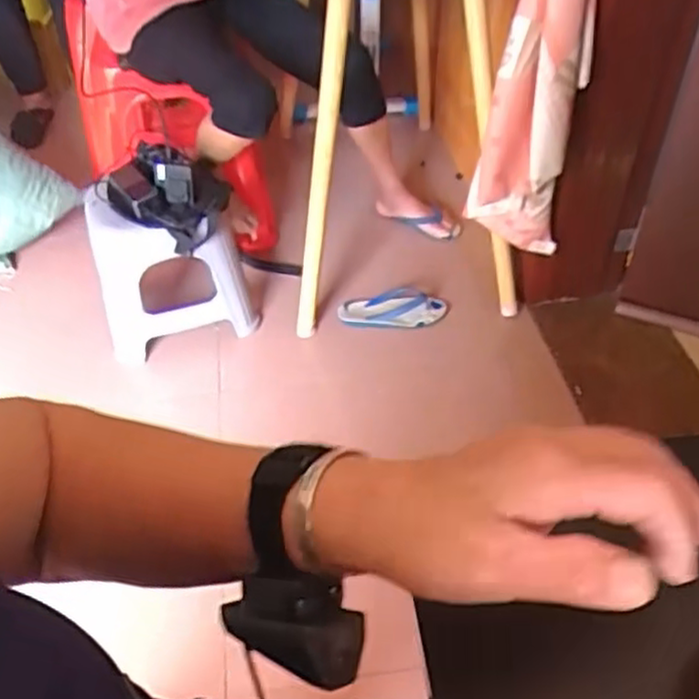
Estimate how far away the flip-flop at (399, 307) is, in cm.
169.2
